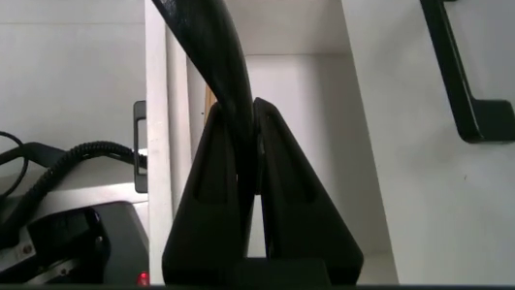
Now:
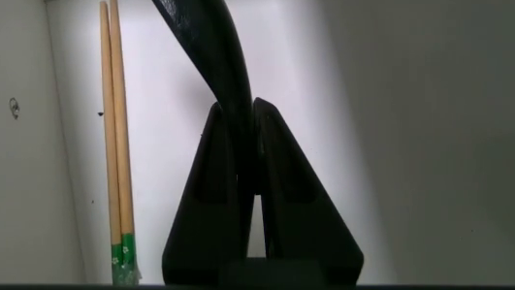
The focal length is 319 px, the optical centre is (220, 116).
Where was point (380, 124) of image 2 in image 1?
[348, 121]
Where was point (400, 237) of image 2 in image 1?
[353, 175]
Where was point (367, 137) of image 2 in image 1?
[341, 126]
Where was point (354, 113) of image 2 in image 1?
[336, 114]
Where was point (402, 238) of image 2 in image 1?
[354, 176]
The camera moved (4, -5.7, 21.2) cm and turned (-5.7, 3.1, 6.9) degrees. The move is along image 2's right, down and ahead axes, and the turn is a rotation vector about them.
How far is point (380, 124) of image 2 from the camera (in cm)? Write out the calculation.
Same point in image 1: (348, 121)
Lens distortion: small
Corrected for the turn = (348, 121) rotated by (5.7, -3.1, -6.9) degrees = (327, 75)
Parallax in x = 327 - 380 = -53 px
Pixels from centre = 327 - 220 = 107 px
Depth = (focal length · move right - pixels from centre · move ahead) / parallax = (319 · 4 - 107 · 21.2) / (-53) = (1276 - 2268.4) / (-53) = -992.4 / (-53) = 18.7 cm
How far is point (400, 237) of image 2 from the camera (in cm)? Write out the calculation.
Same point in image 1: (353, 175)
Lens distortion: small
Corrected for the turn = (353, 175) rotated by (5.7, -3.1, -6.9) degrees = (336, 127)
Parallax in y = 127 - 237 = -110 px
Pixels from centre = 127 - 116 = 11 px
Depth = (focal length · move down - pixels from centre · move ahead) / parallax = (319 · (-5.7) - 11 · 21.2) / (-110) = (-1818.3 - 233.2) / (-110) = -2051.5 / (-110) = 18.6 cm
